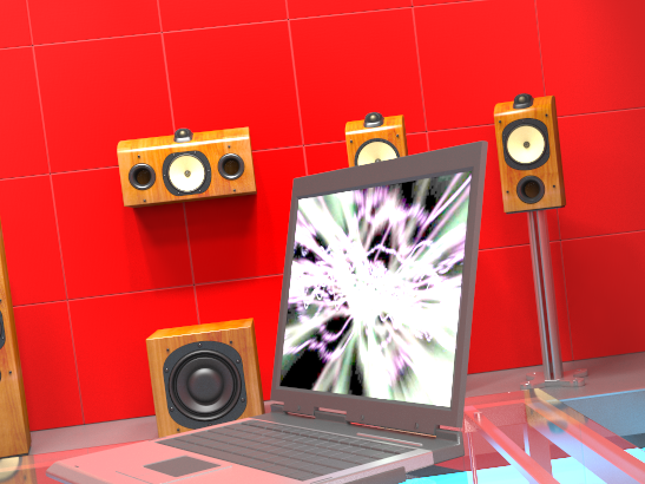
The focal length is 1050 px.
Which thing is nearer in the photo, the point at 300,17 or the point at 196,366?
the point at 196,366

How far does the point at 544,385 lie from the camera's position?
3.73 metres

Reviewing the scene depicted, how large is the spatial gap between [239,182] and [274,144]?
31 cm

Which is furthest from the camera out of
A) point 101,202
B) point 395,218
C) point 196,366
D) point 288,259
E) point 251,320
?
point 101,202

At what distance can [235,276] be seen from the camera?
4.20 m

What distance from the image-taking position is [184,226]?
419cm

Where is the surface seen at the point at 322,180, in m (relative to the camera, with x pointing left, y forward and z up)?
(0.00, 1.18, 0.07)

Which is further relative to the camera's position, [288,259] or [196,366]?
[196,366]

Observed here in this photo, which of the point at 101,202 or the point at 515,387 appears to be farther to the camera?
the point at 101,202

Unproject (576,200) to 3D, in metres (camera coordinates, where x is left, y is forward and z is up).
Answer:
(-1.04, 4.25, 0.17)

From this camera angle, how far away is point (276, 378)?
1200 millimetres

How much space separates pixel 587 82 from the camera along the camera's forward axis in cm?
425

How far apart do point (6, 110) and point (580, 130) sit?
229 cm

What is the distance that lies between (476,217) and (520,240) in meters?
3.37

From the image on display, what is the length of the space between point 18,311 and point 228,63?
4.20 feet

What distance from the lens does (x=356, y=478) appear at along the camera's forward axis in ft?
2.82

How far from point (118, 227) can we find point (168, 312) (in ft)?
1.27

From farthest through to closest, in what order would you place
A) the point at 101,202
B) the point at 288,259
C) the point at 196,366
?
the point at 101,202, the point at 196,366, the point at 288,259

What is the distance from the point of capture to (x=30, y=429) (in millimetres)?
4170

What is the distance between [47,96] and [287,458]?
3.47 meters

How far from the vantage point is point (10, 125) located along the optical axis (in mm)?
4157

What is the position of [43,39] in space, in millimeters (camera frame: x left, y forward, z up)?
(1085, 4161, 784)

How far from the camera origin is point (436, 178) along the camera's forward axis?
101 centimetres
